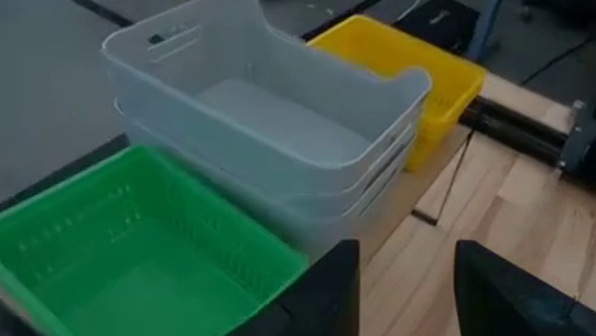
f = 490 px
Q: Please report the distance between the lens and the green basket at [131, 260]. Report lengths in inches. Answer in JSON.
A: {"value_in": 13.9}
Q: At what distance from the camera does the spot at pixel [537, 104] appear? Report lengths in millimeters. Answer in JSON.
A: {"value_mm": 817}
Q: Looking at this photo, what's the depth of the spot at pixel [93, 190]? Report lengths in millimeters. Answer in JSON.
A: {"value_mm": 336}
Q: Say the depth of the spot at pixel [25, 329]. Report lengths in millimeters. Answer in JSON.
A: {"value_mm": 328}
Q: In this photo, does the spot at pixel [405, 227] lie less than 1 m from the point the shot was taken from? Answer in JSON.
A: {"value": true}
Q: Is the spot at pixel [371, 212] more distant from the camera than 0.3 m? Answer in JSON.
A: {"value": true}
